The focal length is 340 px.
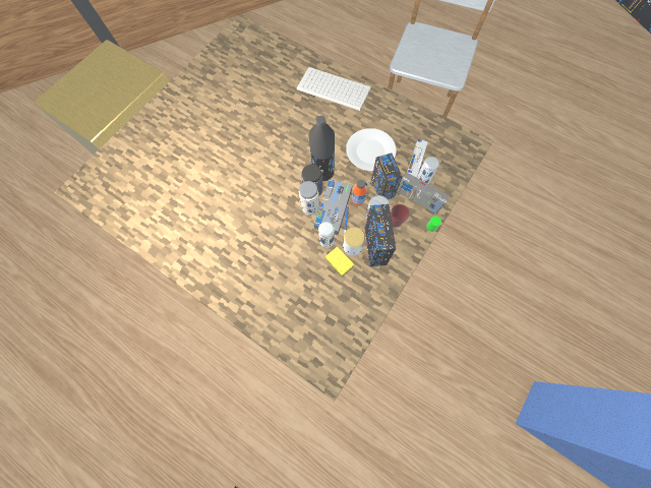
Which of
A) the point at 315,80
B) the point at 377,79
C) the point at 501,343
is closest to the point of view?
the point at 315,80

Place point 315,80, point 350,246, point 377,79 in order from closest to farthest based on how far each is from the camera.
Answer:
point 350,246 < point 315,80 < point 377,79

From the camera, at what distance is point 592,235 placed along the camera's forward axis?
2075mm

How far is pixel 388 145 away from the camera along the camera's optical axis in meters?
1.377

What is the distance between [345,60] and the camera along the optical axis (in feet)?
8.448

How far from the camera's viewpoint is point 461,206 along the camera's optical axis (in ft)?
7.071

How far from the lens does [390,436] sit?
68.45 inches

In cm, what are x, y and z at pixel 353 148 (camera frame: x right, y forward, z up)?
(11.5, 137.7, 39.0)

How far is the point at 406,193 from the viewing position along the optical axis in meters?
1.292

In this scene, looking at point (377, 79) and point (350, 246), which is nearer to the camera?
point (350, 246)

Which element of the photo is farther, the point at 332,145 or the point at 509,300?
the point at 509,300

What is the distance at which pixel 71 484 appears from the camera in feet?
5.567

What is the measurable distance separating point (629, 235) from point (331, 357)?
2.127m

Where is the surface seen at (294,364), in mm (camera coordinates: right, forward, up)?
(-103, 1118, -401)

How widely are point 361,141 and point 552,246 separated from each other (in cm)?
147.6

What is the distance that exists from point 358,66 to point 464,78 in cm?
93.1

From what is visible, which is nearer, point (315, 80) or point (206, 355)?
point (315, 80)

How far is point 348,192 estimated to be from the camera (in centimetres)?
127.7

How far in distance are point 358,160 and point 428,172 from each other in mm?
290

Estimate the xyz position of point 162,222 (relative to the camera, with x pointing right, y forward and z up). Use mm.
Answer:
(-631, 1297, 84)

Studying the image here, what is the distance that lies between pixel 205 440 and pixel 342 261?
4.272ft

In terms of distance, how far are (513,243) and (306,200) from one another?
1524mm

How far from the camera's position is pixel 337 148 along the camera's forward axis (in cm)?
139.0
